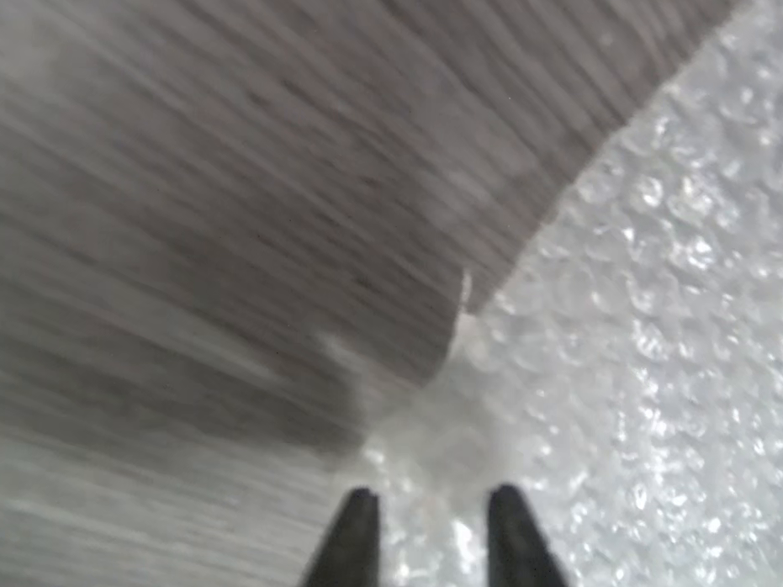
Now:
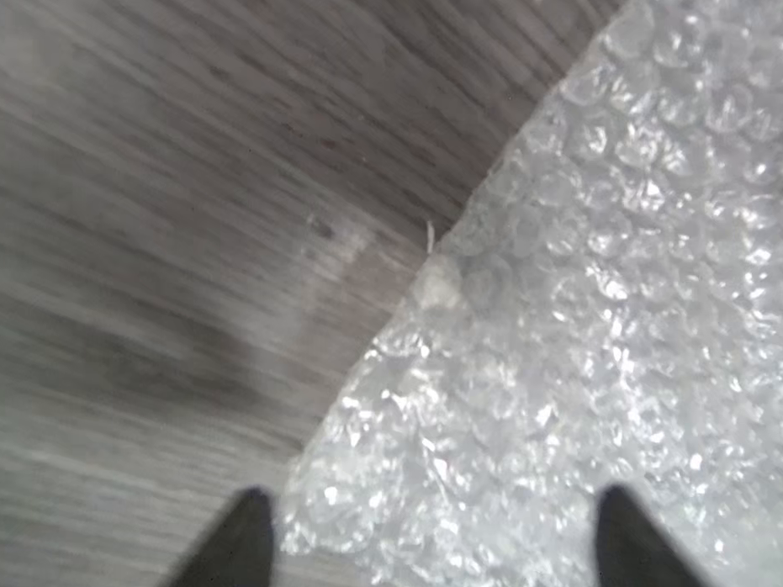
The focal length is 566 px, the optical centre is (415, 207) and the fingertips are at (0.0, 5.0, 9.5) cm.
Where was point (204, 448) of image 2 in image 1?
[203, 500]
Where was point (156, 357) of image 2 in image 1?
[159, 403]
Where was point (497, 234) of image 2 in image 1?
[547, 291]
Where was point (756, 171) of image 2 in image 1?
out of view
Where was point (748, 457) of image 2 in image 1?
[764, 519]
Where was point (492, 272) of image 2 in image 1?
[541, 334]
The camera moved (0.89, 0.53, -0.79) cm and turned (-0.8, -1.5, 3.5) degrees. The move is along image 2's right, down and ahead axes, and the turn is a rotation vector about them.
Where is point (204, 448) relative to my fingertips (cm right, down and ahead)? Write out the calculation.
Same point in image 1: (203, 500)
Lens distortion: small
Without the rotation = (203, 500) rotated by (0.8, 1.5, -3.5) degrees = (239, 499)
Disparity in y = 499 - 448 = 51 px
Pixels from centre = 499 - 207 = 292 px
Depth = (focal length * move down - pixels from centre * move ahead) / disparity = (566 * 0.53 - 292 * (-0.79)) / 51 = (299.98 - (-230.68)) / 51 = 530.66 / 51 = 10.4 cm
Right of the camera: about -3.9 cm
Down from the camera: about 4.2 cm
Offset = (right, down, depth) - fingertips = (-3.9, 4.2, 10.4) - (0.0, 5.0, 9.5) = (-3.9, -0.8, 0.9) cm
Between the fingers? maybe
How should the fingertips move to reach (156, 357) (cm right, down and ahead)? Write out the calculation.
Same point in image 1: (159, 403)
Lens distortion: small
Without the rotation = (159, 403) rotated by (0.8, 1.5, -3.5) degrees = (190, 407)
Disparity in y = 407 - 357 = 50 px
Pixels from centre = 407 - 207 = 200 px
Depth = (focal length * move down - pixels from centre * move ahead) / disparity = (566 * 0.53 - 200 * (-0.79)) / 50 = (299.98 - (-158)) / 50 = 457.98 / 50 = 9.2 cm
Right of the camera = (x - centre x) * depth / focal length = (156 - 415) * 9.2 / 566 = -4.2 cm
Down from the camera = (y - centre y) * depth / focal length = (357 - 207) * 9.2 / 566 = 2.4 cm
Offset = (right, down, depth) - fingertips = (-4.2, 2.4, 9.2) - (0.0, 5.0, 9.5) = (-4.2, -2.6, -0.3) cm
Between the fingers? no
